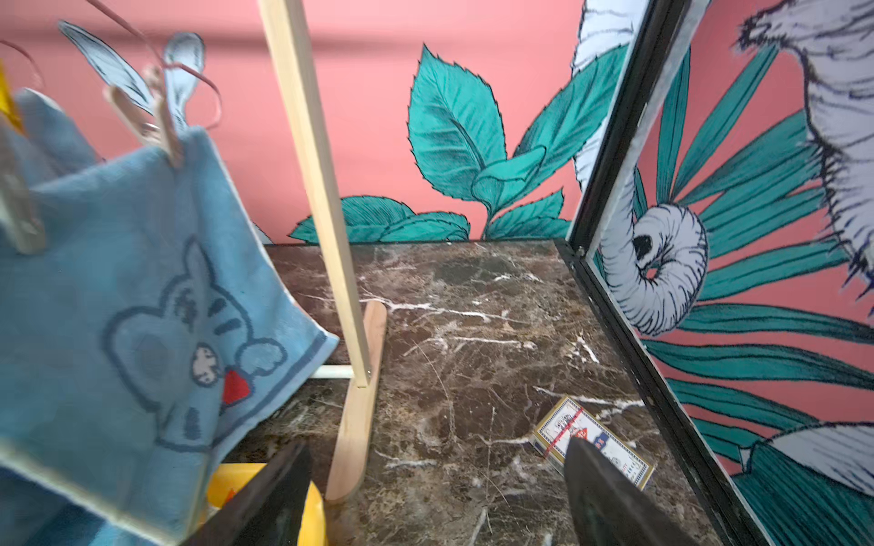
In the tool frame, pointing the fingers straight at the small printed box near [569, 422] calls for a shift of 12.9 centimeters to the right and 15.6 centimeters down.
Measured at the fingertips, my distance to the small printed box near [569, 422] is 24.9 centimeters.
